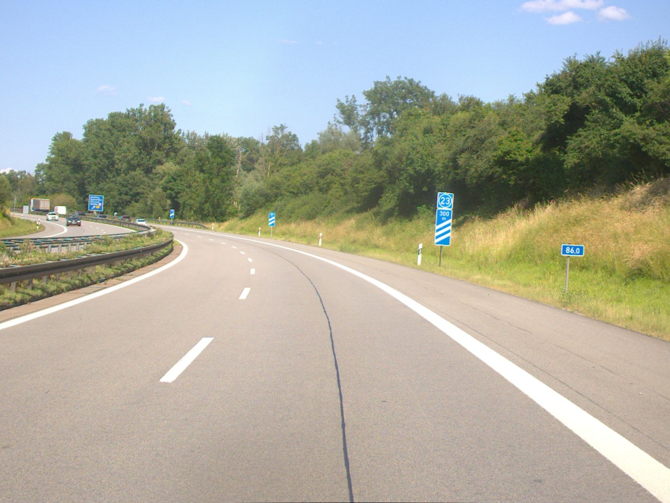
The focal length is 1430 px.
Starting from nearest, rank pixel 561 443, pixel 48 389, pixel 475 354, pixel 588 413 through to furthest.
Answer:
1. pixel 561 443
2. pixel 588 413
3. pixel 48 389
4. pixel 475 354

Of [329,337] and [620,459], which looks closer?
[620,459]

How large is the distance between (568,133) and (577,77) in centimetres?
282

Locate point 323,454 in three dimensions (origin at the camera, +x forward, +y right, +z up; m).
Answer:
(9.90, -0.08, -1.39)

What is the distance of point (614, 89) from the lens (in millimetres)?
56319

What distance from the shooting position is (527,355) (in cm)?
1753

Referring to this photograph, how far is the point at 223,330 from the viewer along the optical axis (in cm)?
2204

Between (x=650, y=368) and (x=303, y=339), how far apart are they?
577 cm

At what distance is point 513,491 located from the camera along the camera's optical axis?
27.7 ft

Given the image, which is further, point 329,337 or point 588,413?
point 329,337

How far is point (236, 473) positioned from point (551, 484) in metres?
2.02

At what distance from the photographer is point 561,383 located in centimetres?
1440

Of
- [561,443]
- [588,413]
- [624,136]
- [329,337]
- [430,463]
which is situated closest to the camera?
[430,463]

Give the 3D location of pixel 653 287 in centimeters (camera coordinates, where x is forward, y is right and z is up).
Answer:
(3716, 826, -92)

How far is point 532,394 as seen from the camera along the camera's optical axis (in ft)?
44.0

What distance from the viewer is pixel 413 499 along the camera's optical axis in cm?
819

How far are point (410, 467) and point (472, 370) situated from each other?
6395 mm

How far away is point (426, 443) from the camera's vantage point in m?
10.3

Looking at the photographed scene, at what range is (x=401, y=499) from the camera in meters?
8.22

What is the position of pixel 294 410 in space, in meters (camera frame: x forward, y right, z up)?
(12.30, -0.35, -1.35)

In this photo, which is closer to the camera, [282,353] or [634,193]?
[282,353]

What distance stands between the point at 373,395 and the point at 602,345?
6.36 m

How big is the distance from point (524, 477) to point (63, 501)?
9.26 feet
